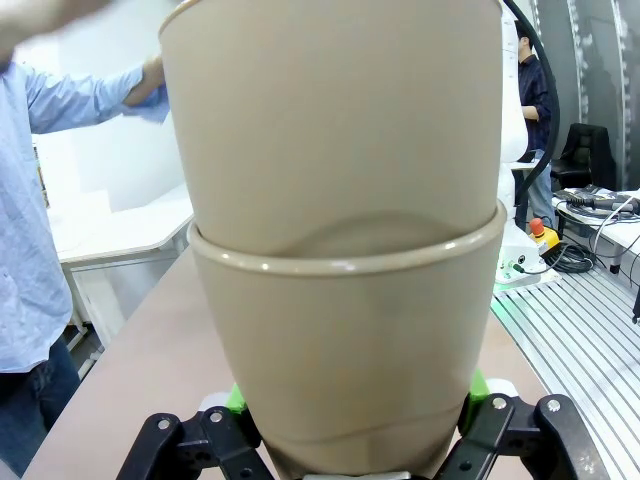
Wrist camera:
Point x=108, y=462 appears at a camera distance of 29.9 cm.
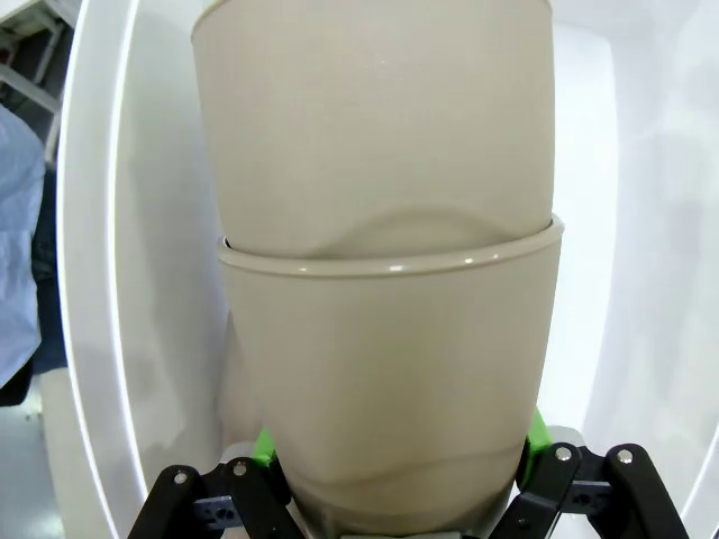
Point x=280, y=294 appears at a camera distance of 6.6 cm.
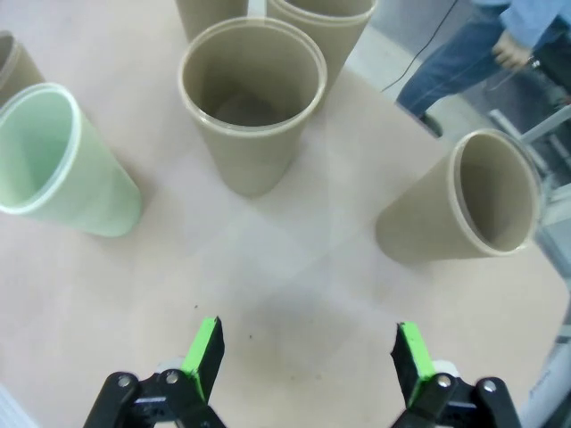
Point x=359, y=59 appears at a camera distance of 148.9 cm.
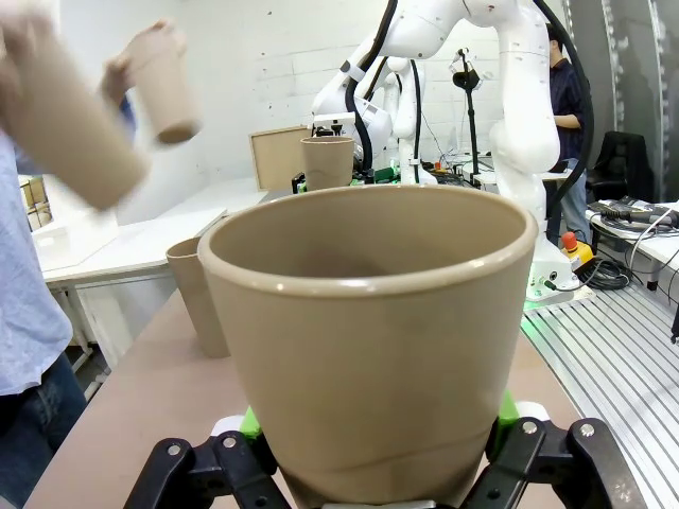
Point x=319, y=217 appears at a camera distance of 12.4 cm.
